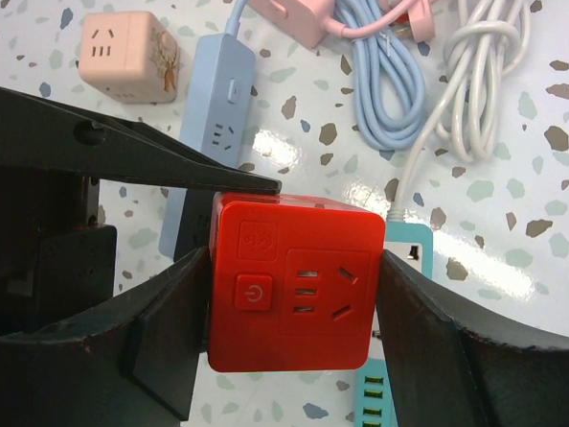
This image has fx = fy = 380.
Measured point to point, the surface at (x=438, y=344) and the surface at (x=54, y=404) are 3 in apart.
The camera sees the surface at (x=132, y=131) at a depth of 7 in.
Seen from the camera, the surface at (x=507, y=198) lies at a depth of 11 in.
